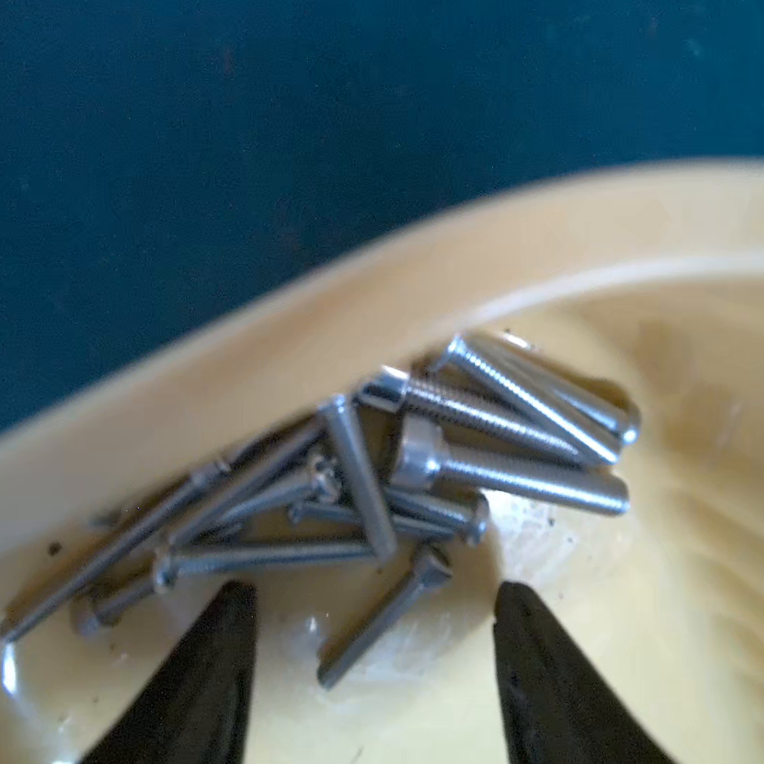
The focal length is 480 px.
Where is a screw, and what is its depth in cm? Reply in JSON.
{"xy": [429, 572], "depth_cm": 9.3}
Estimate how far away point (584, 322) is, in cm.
8.6
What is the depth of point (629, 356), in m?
0.086
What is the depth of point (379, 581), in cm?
9.6
